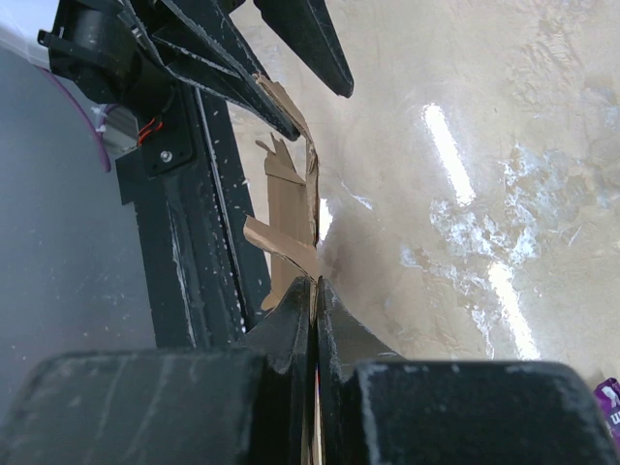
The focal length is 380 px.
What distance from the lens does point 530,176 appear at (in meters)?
0.337

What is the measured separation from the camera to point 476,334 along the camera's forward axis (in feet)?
1.083

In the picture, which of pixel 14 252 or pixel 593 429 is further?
pixel 14 252

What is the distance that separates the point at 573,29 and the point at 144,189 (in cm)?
48.2

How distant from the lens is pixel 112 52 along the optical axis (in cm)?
35.9

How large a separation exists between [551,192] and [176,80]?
43.4 centimetres

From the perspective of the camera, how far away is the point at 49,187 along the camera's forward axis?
524 mm

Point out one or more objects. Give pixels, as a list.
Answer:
- thin cardboard (291, 208)

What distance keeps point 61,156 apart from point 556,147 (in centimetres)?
60.2

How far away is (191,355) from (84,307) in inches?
20.50

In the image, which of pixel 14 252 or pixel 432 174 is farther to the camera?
pixel 14 252

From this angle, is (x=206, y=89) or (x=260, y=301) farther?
(x=260, y=301)

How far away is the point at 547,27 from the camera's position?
0.353 meters

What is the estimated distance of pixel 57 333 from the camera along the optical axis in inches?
18.70

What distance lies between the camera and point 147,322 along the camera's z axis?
0.433 metres

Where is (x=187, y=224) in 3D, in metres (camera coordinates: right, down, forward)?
(-0.151, -0.016, 0.441)

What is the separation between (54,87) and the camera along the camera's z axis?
0.554 metres

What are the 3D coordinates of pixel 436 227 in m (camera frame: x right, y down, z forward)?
(0.111, -0.011, 0.356)
